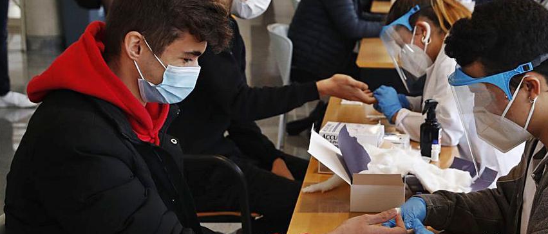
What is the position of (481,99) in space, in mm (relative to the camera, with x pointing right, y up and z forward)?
(436, 37, 1661)

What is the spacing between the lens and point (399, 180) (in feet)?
6.31

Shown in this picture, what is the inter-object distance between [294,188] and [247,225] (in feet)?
0.87

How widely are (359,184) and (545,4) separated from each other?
3.30 metres

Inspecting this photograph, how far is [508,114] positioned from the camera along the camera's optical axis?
1618 millimetres

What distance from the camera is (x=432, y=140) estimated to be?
2458 millimetres

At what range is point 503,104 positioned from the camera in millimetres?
1602

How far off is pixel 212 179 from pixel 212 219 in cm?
13

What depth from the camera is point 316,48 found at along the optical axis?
15.8 ft

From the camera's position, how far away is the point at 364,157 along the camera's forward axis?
2.10 metres

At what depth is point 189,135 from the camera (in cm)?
280

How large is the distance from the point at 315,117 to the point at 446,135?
2246 mm

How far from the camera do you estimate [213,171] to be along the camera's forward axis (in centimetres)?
264

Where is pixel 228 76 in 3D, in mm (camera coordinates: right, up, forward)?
(-157, 140, 2784)

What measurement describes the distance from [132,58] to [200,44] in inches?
5.9

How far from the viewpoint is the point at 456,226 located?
1857 millimetres

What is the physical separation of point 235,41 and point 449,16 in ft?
2.59

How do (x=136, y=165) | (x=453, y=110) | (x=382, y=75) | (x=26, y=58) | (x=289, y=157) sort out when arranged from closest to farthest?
(x=136, y=165), (x=453, y=110), (x=289, y=157), (x=382, y=75), (x=26, y=58)

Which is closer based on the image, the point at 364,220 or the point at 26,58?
the point at 364,220

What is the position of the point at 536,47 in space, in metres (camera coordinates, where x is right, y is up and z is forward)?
(0.51, 0.13, 1.52)

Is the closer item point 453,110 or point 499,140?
point 499,140

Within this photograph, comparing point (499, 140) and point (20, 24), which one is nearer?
point (499, 140)

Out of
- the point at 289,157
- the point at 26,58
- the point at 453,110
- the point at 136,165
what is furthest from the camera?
the point at 26,58
